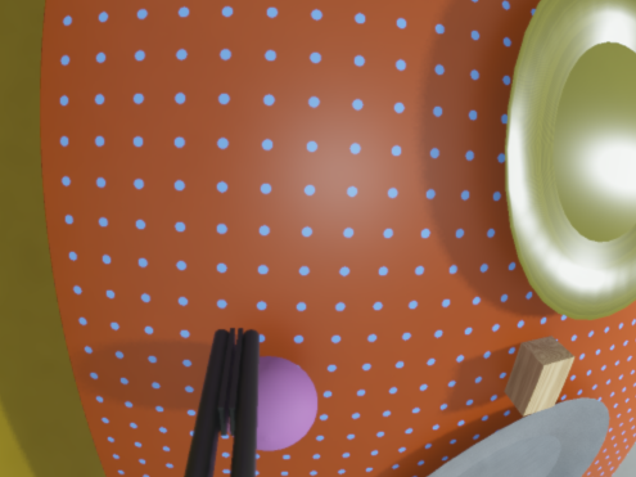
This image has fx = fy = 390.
Relative to my fingers, the plate at (528, 453) is on my right.
The sideways correction needed to align the end effector with the plate at (594, 140) is 22.7 cm to the right.
I need to move sideways to line up with the ball, and the move is 1.8 cm to the right.
Depth aside, aligning with the block needs a move of 19.5 cm to the right and 9.3 cm down.
The axial distance from the jaws to the plate at (528, 453) is 8.3 cm.
